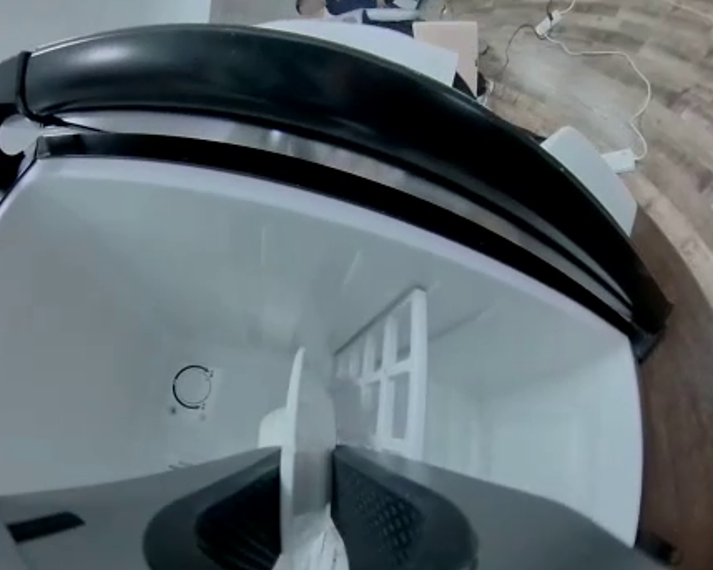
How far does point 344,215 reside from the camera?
96mm

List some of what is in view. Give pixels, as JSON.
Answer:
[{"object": "white plate", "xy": [298, 406]}]

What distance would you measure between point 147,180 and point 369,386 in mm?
154

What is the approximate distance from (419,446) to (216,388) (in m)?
0.216

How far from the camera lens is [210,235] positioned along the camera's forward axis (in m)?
0.100

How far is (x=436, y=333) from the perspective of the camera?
0.167m

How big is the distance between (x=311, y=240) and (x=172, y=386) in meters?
0.227

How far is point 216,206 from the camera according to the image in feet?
0.288

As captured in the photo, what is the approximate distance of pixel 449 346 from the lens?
18.6 centimetres

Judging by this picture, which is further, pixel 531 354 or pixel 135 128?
pixel 531 354

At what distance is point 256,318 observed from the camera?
0.174 metres

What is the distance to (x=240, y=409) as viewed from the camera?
21.4 cm

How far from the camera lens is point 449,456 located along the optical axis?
263 millimetres

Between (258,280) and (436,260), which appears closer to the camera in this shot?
(436,260)

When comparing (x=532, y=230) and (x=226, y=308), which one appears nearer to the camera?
(x=532, y=230)

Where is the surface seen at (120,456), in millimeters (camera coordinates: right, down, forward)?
(-200, 140, 126)

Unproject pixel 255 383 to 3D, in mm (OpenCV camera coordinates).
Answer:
(-104, 100, 231)

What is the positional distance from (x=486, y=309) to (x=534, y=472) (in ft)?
0.673
